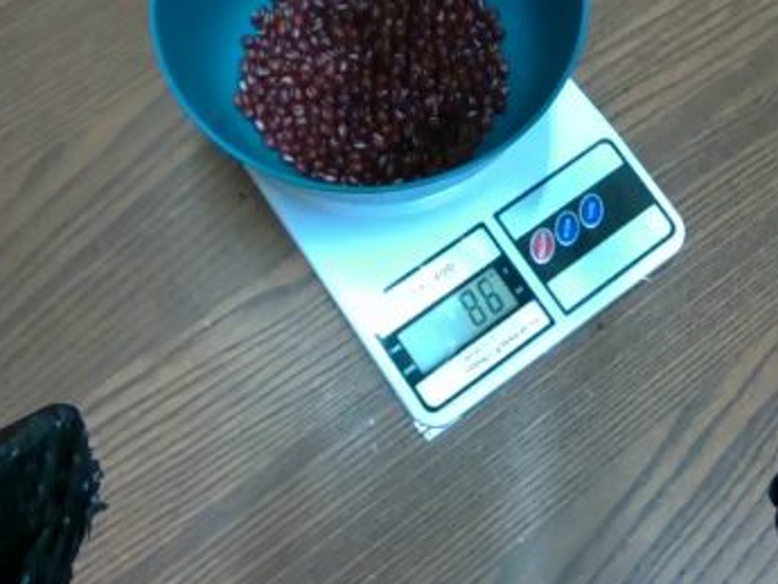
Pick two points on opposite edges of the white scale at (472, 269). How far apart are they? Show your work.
Physical span ≈ 15.2 cm
Edge pixels: (341, 307), (613, 126)
Apparent span = √((613 - 341)² + (307 - 126)²) = 327 px
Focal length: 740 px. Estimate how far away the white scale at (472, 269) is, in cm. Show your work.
Depth = focal length × physical span / apparent span = 740 × 15.2 / 327 = 34.4 cm
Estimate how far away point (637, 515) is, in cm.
31.2
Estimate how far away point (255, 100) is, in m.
0.32
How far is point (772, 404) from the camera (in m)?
0.33
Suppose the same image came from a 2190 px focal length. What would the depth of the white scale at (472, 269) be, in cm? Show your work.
Depth = focal length × physical span / apparent span = 2190 × 15.2 / 327 = 101.8 cm
